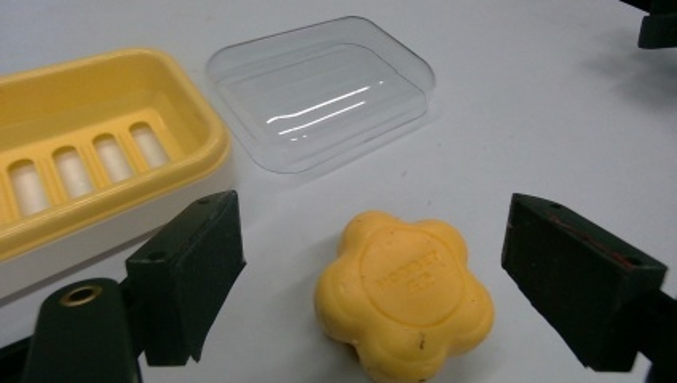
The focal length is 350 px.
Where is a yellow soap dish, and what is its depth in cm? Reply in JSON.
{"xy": [88, 152], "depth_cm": 16.8}
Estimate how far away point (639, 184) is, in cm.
21.5
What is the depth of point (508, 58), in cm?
28.7
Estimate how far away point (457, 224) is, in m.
0.180
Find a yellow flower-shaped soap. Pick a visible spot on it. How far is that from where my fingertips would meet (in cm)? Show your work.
Where the fingertips would meet: pixel (368, 214), depth ≈ 11.4 cm
Yellow flower-shaped soap: pixel (406, 292), depth ≈ 11.7 cm
Forward = object depth - fingertip depth = 11.7 - 11.4 = 0.3 cm
Right of the fingertips ≈ 1.3 cm
Down from the fingertips ≈ 2.7 cm
Distance = √(forward² + right² + down²) = √(0.3² + 1.3² + 2.7²) = 3.0 cm
